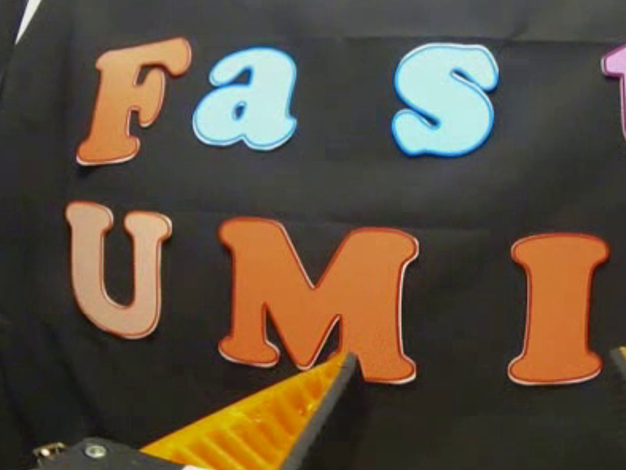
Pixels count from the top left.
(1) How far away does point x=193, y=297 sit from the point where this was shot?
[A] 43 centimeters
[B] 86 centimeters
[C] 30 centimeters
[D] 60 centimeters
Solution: [B]
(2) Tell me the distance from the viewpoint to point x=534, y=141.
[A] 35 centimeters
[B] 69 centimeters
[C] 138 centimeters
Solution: [B]
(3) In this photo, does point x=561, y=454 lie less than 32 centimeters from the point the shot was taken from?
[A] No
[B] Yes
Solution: [A]
